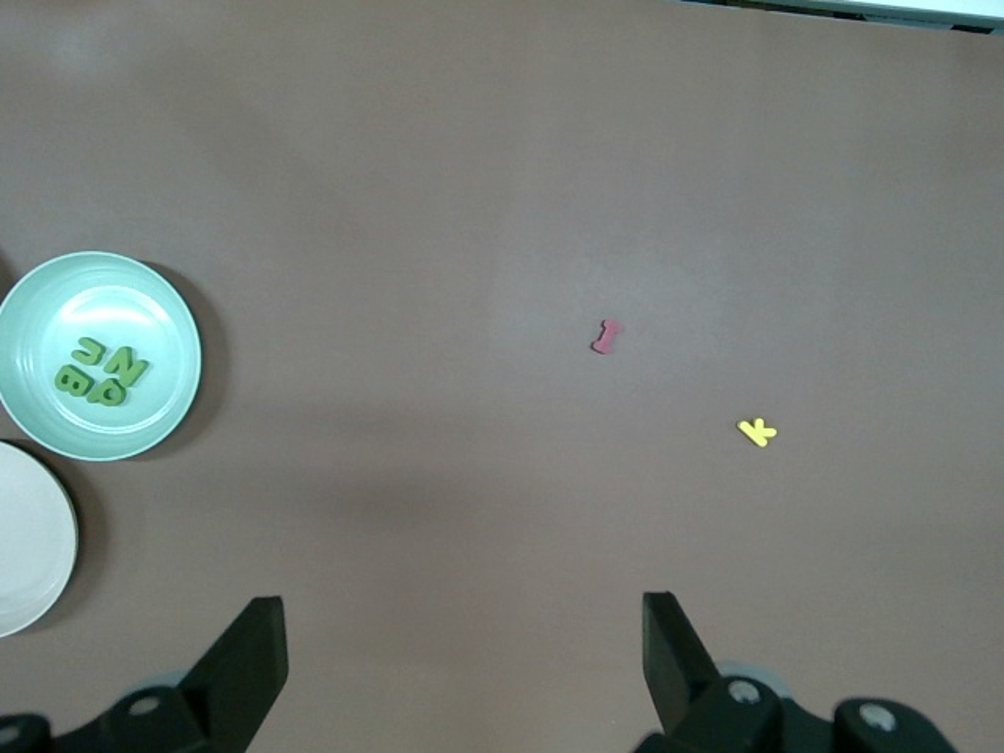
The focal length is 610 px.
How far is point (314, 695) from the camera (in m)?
0.615
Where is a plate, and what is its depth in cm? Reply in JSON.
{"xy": [99, 336], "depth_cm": 58.9}
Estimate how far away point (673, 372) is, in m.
0.601
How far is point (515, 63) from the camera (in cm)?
58.6
